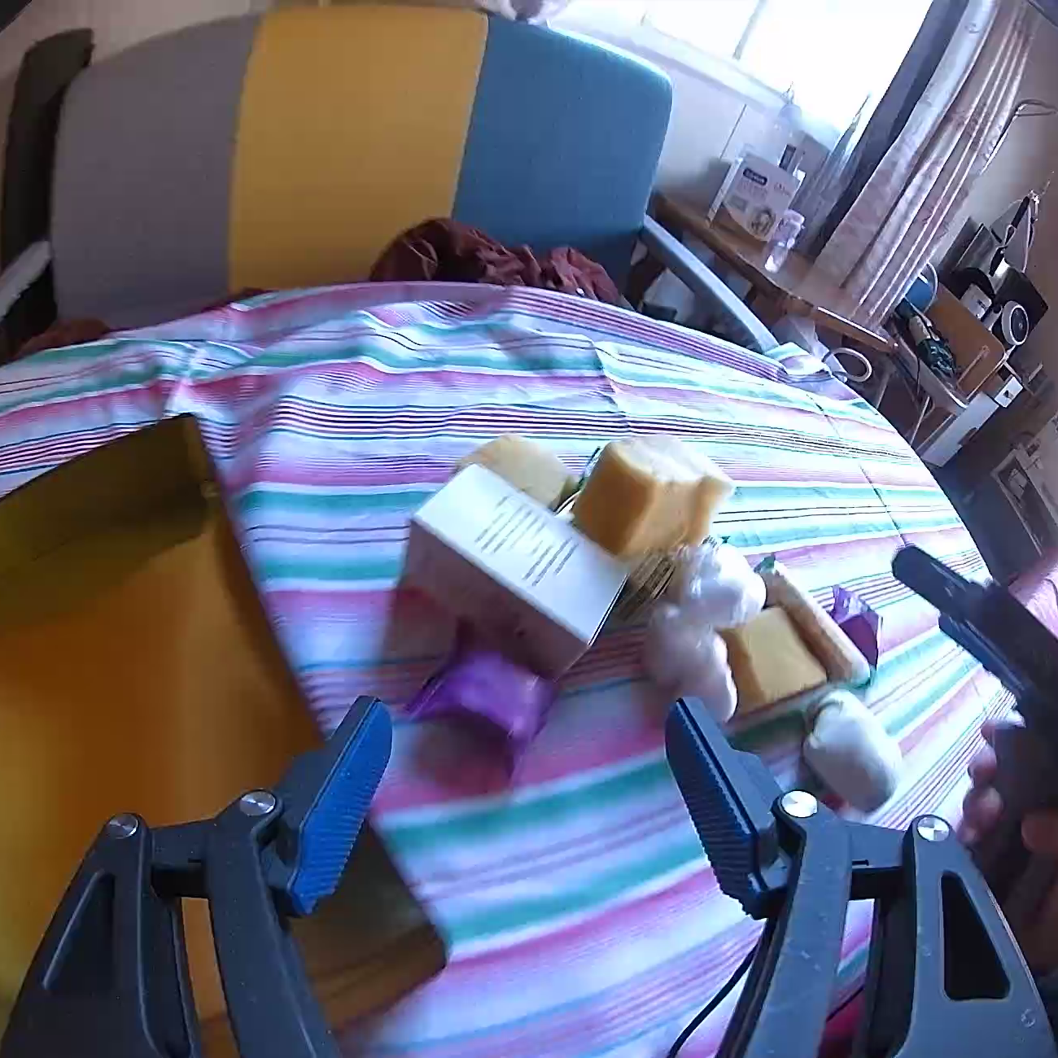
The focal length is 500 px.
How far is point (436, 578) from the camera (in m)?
0.238
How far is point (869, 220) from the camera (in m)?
0.949
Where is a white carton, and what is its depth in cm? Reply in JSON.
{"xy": [491, 556], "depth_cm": 21.9}
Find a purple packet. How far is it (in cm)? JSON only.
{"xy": [849, 611], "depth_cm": 31.2}
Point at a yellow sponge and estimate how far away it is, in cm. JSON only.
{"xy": [650, 494], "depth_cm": 23.1}
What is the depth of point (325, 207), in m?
0.607
